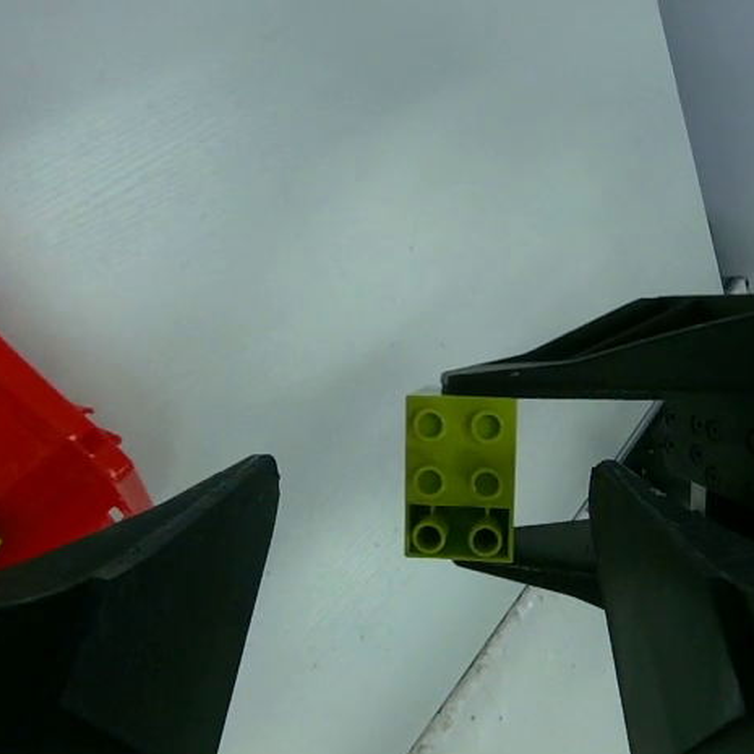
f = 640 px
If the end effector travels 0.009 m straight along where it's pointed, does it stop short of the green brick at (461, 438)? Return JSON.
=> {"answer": true}
